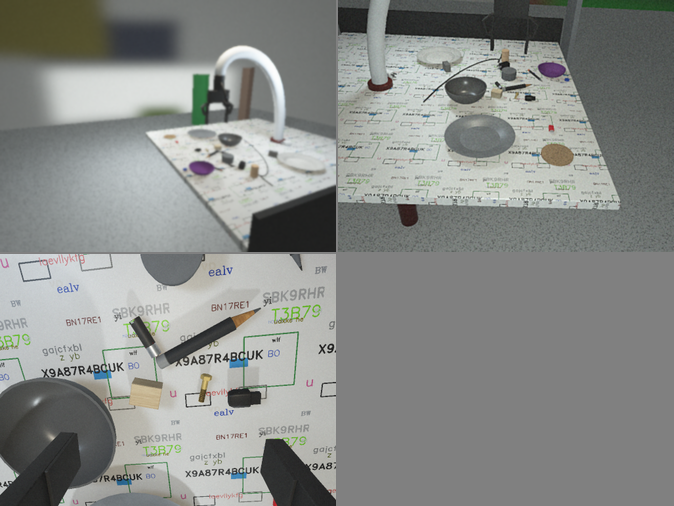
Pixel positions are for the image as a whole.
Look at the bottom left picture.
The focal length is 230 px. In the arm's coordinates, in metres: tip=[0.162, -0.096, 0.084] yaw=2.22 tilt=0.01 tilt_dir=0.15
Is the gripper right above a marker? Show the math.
Marker: at (203, 339)
Where the gripper would land: (173, 370)
Offset right in the image ≈ 0.033 m
Offset up in the image ≈ 0.043 m
Image right, in the arm's axes = (cos(yaw), sin(yaw)) = (cos(2.22), sin(2.22)) = (-0.605, 0.797)
Image up, in the arm's axes = (-sin(yaw), cos(yaw)) = (-0.797, -0.605)
Move = offset right × image right + offset up × image up = 0.033 × (-0.605, 0.797) + 0.043 × (-0.797, -0.605) = (-0.054, 0.000) m
Target = tip + move = (0.162, -0.096) + (-0.054, 0.000) = (0.108, -0.096) m
Distance to move = √((-0.054)² + 0.000²) = 0.054 m
Lined up (within 0.02 m)? 0.054 ≥ 0.02, so no
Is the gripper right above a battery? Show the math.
Battery: at (145, 337)
Where the gripper would land: (173, 370)
Offset right in the image ≈ -0.034 m
Offset up in the image ≈ 0.043 m
Image right, in the arm's axes = (cos(yaw), sin(yaw)) = (cos(2.22), sin(2.22)) = (-0.605, 0.797)
Image up, in the arm's axes = (-sin(yaw), cos(yaw)) = (-0.797, -0.605)
Move = offset right × image right + offset up × image up = -0.034 × (-0.605, 0.797) + 0.043 × (-0.797, -0.605) = (-0.014, -0.053) m
Target = tip + move = (0.162, -0.096) + (-0.014, -0.053) = (0.148, -0.149) m
Distance to move = √((-0.014)² + (-0.053)²) = 0.055 m
Lined up (within 0.02 m)? 0.055 ≥ 0.02, so no
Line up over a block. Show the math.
Block: at (146, 393)
Where the gripper would land: (173, 370)
Offset right in the image ≈ -0.033 m
Offset up in the image ≈ -0.023 m
Image right, in the arm's axes = (cos(yaw), sin(yaw)) = (cos(2.22), sin(2.22)) = (-0.605, 0.797)
Image up, in the arm's axes = (-sin(yaw), cos(yaw)) = (-0.797, -0.605)
Move = offset right × image right + offset up × image up = -0.033 × (-0.605, 0.797) + (-0.023) × (-0.797, -0.605) = (0.038, -0.012) m
Target = tip + move = (0.162, -0.096) + (0.038, -0.012) = (0.200, -0.108) m
Distance to move = √(0.038² + (-0.012)²) = 0.040 m
Lined up already (within 0.02 m)? 0.040 ≥ 0.02, so no
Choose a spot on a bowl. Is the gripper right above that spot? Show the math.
Bowl: at (50, 416)
Where the gripper would land: (173, 370)
Offset right in the image ≈ -0.168 m
Offset up in the image ≈ -0.069 m
Image right, in the arm's axes = (cos(yaw), sin(yaw)) = (cos(2.22), sin(2.22)) = (-0.605, 0.797)
Image up, in the arm's axes = (-sin(yaw), cos(yaw)) = (-0.797, -0.605)
Move = offset right × image right + offset up × image up = -0.168 × (-0.605, 0.797) + (-0.069) × (-0.797, -0.605) = (0.157, -0.092) m
Target = tip + move = (0.162, -0.096) + (0.157, -0.092) = (0.319, -0.188) m
Distance to move = √(0.157² + (-0.092)²) = 0.182 m
Lined up (within 0.02 m)? 0.182 ≥ 0.02, so no
